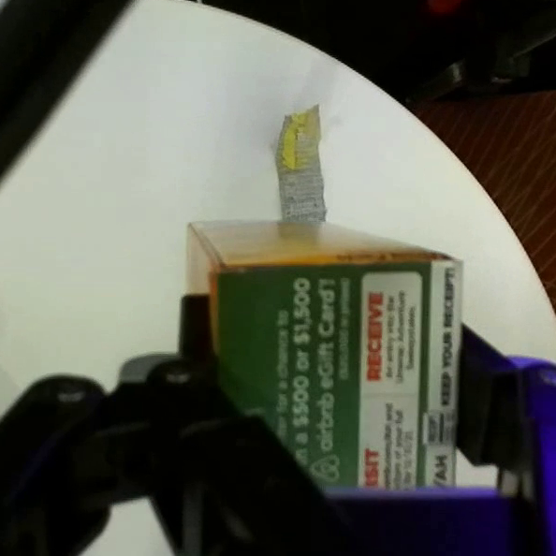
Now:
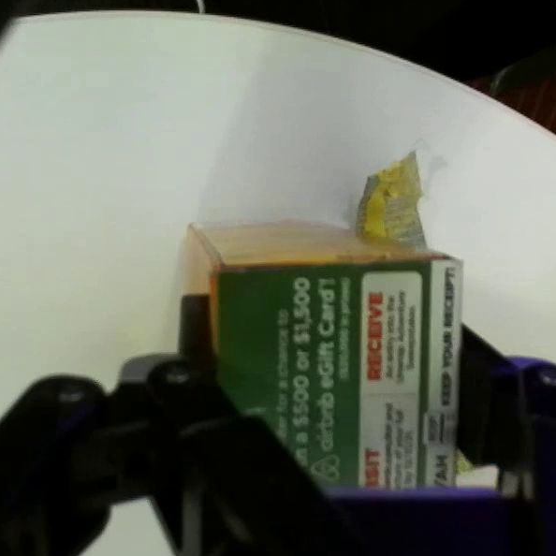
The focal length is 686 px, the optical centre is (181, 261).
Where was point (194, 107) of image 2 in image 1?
[183, 61]
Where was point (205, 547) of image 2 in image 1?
on the gripper
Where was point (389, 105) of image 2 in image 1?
[308, 79]
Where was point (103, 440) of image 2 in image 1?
on the gripper
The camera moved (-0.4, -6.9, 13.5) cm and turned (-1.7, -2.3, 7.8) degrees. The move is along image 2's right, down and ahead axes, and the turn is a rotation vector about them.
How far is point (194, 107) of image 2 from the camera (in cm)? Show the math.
Match in image 1: (183, 61)
Lens distortion: small
Without the rotation = (183, 61) rotated by (1.7, 2.3, -7.8) degrees = (182, 38)
Disparity in y = 38 - 107 = -69 px
Pixels from centre = 38 - 261 = -223 px
Depth = (focal length · move down - pixels from centre · move ahead) / disparity = (686 · (-6.9) - (-223) · 13.5) / (-69) = (-4733.4 - (-3010.5)) / (-69) = -1722.9 / (-69) = 25.0 cm
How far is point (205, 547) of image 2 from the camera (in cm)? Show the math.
Match in image 1: it moves with the camera, so can't triangulate
Depth by eye ≈ 10.0 cm
